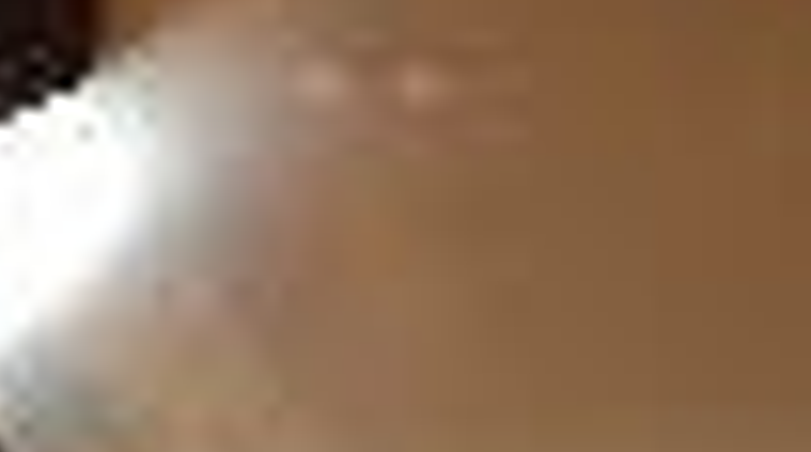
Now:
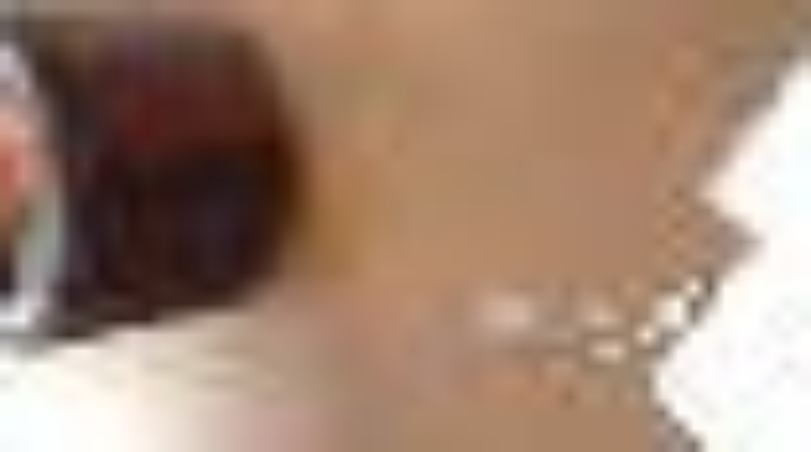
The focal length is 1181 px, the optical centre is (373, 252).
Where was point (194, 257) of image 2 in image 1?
[10, 56]
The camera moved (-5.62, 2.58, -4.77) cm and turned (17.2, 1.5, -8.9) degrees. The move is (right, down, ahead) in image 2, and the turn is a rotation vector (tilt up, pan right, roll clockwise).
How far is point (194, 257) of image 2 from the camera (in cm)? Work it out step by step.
In image 1: (10, 56)
Lens distortion: too large to triangulate
Depth ≈ 37.8 cm
